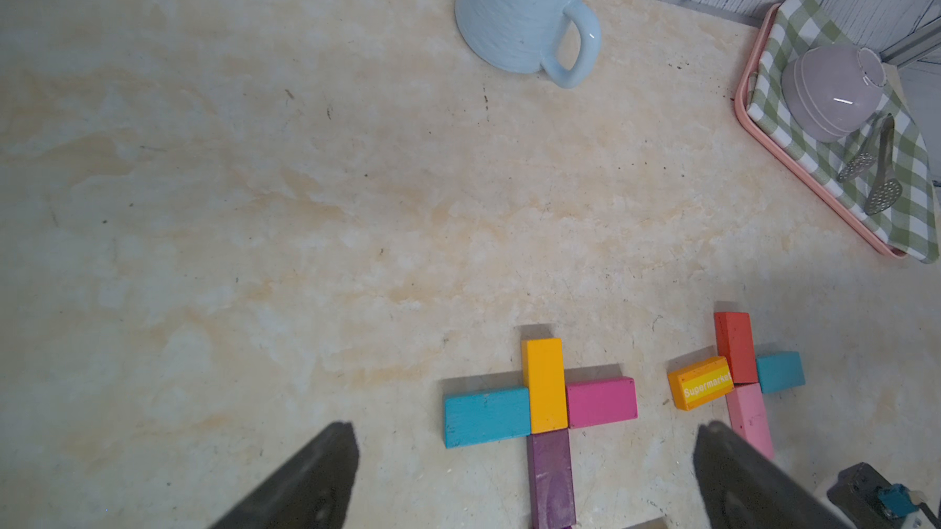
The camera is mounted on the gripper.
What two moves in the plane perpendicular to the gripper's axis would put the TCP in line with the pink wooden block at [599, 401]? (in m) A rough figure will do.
Right by 0.07 metres; down by 0.14 metres.
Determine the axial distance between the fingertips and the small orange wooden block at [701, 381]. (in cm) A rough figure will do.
15 centimetres.
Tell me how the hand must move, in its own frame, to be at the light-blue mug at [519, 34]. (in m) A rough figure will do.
Right by 0.01 metres; up by 0.09 metres; forward by 0.26 metres.
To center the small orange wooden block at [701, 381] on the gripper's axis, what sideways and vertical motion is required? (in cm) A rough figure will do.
Right by 16 centimetres; down by 16 centimetres.
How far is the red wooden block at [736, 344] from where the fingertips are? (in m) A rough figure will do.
0.31 metres.
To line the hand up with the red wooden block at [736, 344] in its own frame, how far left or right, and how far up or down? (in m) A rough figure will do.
Right by 0.20 metres; down by 0.15 metres.
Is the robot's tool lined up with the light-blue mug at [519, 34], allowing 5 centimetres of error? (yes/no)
No.
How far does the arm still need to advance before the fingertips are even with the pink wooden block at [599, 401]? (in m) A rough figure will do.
0.12 metres.
